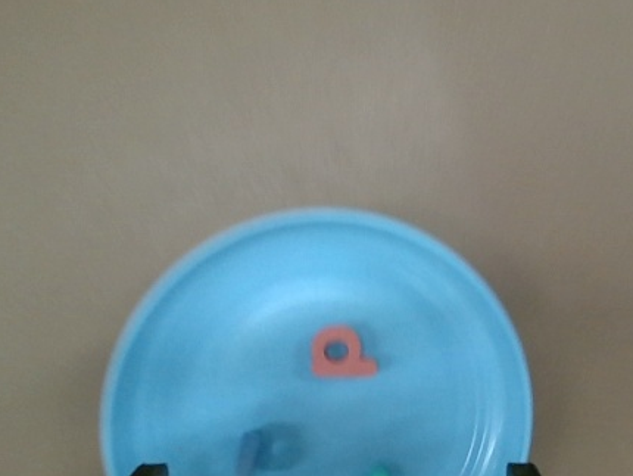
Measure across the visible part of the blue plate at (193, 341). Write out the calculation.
Actual size ≈ 20.2 cm
Opposite edges: (100, 407), (532, 407)
Apparent size = 532 - 100 = 432 px
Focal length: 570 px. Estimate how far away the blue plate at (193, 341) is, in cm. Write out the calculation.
Distance from the camera = focal length * actual size / apparent size = 570 * 20.2 / 432 = 26.7 cm
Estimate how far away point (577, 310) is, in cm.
30.7
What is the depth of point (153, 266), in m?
0.28
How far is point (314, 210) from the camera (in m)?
0.29
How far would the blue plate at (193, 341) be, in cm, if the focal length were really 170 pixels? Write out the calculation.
Distance from the camera = focal length * actual size / apparent size = 170 * 20.2 / 432 = 7.9 cm
